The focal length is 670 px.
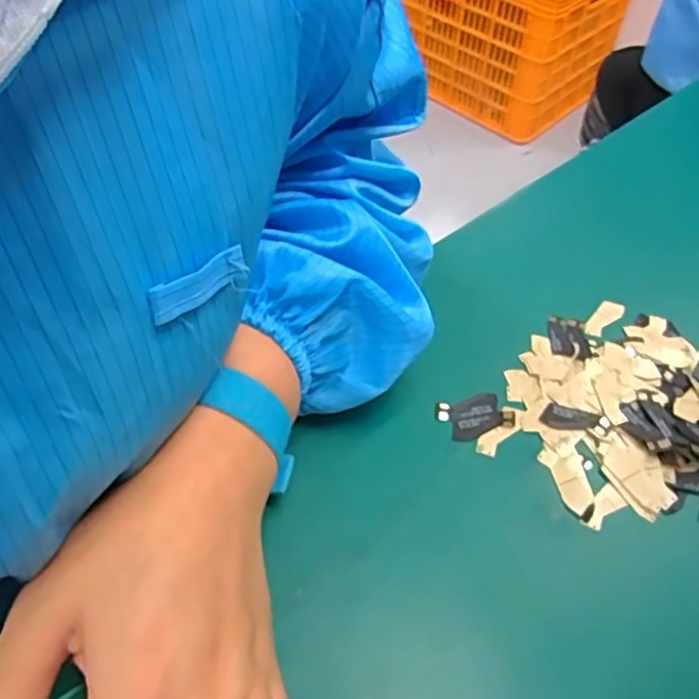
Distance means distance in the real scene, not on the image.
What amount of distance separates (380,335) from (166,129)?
0.516 feet

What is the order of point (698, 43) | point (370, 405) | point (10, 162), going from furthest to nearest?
point (698, 43) → point (370, 405) → point (10, 162)

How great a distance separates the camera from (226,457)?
0.269 meters

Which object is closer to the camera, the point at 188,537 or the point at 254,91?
the point at 254,91

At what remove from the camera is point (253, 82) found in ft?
0.715

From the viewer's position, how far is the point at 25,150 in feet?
0.593

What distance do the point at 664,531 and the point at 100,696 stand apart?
0.258 metres

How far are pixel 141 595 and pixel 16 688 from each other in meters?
0.044

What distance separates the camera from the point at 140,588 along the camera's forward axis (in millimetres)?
231

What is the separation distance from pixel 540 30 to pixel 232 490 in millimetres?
1598

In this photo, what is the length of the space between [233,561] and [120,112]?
16.0cm

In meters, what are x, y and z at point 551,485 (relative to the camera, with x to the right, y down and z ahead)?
(0.103, 0.069, 0.344)

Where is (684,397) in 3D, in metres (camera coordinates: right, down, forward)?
(0.189, 0.026, 0.376)

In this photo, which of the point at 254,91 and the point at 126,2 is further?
the point at 254,91

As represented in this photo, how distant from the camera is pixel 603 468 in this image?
0.350 meters

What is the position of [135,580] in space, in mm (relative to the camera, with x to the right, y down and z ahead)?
(-70, 76, 232)

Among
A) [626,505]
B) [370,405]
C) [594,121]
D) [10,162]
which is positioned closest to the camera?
[10,162]

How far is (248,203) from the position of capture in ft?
0.770

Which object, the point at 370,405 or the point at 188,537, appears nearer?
the point at 188,537

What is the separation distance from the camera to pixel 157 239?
21.5 cm

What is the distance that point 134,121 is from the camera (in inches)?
7.80

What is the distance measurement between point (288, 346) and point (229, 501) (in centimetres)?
7.8

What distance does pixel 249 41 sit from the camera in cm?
21.2
